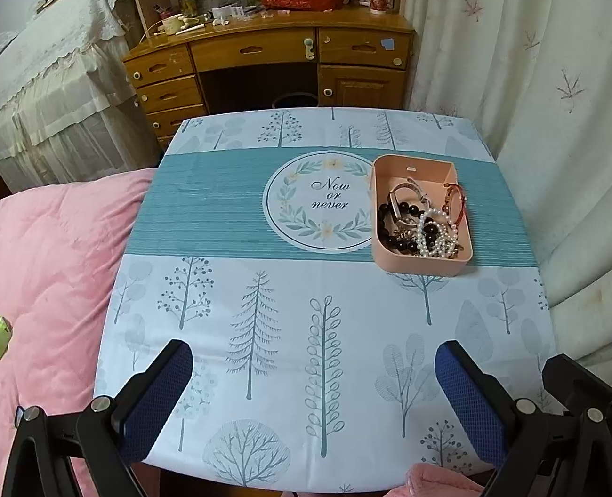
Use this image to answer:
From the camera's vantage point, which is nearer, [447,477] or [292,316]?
[447,477]

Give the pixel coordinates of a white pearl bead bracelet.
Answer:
(439,234)

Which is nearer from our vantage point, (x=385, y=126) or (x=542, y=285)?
(x=542, y=285)

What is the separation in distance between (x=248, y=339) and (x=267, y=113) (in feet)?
1.52

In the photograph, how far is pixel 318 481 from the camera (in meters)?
0.24

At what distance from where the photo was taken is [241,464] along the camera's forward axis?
0.25 metres

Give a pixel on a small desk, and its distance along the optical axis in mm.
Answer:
[265,319], 344 mm

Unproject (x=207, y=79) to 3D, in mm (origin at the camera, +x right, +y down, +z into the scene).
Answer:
(-429, -744, 1062)

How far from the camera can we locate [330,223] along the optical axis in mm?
411

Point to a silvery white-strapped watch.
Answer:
(410, 185)

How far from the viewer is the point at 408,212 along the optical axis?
1.337 feet

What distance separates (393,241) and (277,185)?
20.5cm

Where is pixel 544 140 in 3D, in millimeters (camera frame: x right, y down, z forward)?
(372, -176, 314)

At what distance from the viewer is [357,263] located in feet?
1.23

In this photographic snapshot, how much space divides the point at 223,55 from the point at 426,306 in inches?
43.81

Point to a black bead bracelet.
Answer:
(413, 210)

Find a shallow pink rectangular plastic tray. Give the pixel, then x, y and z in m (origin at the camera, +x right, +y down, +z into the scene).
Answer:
(421,267), at (0.145, 0.023, 0.344)

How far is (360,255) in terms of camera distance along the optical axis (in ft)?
1.25

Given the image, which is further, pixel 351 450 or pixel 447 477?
pixel 351 450

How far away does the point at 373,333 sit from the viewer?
1.073 feet

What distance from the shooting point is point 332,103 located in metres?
1.08

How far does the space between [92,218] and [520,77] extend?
107.5 centimetres

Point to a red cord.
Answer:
(456, 201)
